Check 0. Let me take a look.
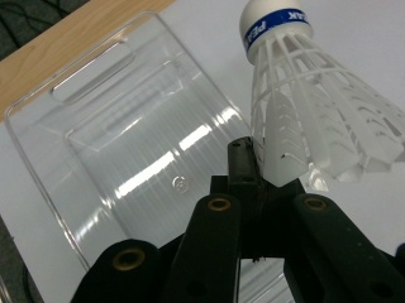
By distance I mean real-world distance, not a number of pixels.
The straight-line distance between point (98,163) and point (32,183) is 8cm.
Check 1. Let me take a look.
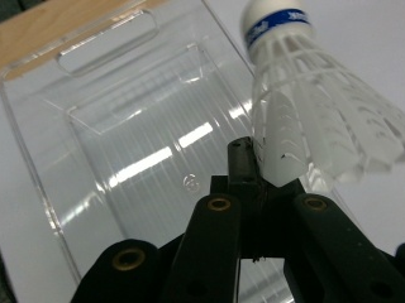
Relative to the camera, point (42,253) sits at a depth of 25cm.
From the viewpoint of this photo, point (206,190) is 24cm away.
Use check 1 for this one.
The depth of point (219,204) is 8cm.
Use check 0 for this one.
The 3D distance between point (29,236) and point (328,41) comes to 38cm.
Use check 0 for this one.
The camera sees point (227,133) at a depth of 28cm.
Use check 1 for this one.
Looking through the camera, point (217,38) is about 27cm away.
